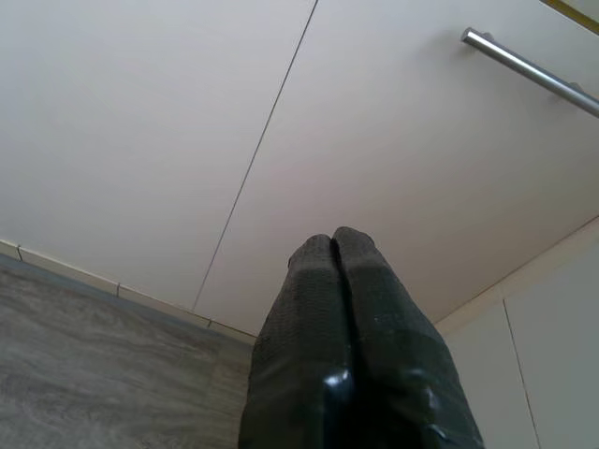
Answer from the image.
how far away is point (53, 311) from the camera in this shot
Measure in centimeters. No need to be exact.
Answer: Looking through the camera, point (53, 311) is about 73 cm away.
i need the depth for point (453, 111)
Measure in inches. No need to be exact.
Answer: Along the camera's viewing axis, point (453, 111) is 15 in out.
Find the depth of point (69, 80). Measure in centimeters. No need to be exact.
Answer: The z-distance from the camera to point (69, 80) is 44 cm.
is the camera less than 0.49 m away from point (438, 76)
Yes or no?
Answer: yes
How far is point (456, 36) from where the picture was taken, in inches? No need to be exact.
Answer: Looking through the camera, point (456, 36) is about 13 in away.
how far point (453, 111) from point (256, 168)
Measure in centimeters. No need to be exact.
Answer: The segment joining point (453, 111) and point (256, 168) has a length of 24 cm.
